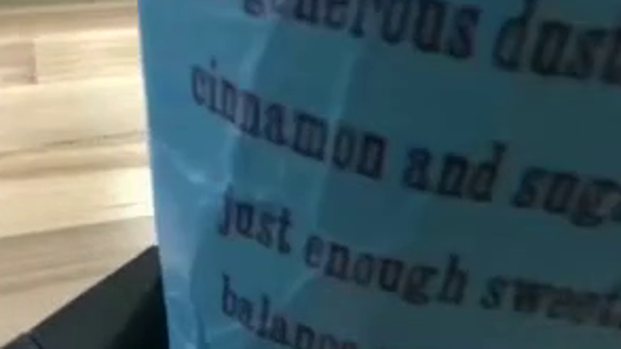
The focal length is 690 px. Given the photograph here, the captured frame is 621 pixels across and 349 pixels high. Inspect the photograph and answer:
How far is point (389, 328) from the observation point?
0.06 meters

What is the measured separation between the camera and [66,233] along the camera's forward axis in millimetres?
202

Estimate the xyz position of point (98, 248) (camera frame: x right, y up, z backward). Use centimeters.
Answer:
(-6.3, -2.2, -19.9)

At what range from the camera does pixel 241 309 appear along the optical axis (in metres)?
0.07

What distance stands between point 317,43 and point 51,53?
0.27 metres

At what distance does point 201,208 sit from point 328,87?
19mm

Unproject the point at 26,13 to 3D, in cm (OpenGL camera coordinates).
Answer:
(-13.9, 7.9, -32.0)

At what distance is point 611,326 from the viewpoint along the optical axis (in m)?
0.06

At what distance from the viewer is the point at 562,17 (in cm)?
4.7

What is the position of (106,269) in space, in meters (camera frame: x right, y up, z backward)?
(-0.059, -0.027, -0.192)

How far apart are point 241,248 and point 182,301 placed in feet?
0.04

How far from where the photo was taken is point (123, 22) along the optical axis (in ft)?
1.05

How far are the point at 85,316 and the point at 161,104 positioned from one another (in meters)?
0.03

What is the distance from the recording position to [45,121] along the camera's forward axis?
0.815ft

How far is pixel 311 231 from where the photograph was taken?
6.0 centimetres

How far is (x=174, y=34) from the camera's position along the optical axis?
59 millimetres

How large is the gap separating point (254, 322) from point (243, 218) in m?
0.01
